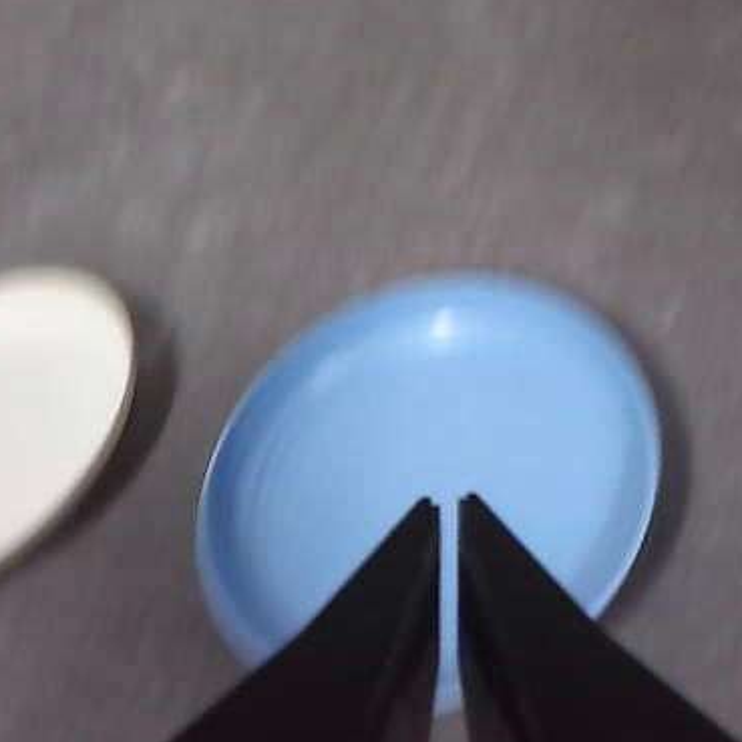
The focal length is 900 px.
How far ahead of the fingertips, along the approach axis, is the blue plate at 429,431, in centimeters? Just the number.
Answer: 26.2
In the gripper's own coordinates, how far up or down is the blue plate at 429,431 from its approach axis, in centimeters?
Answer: down: 13.0
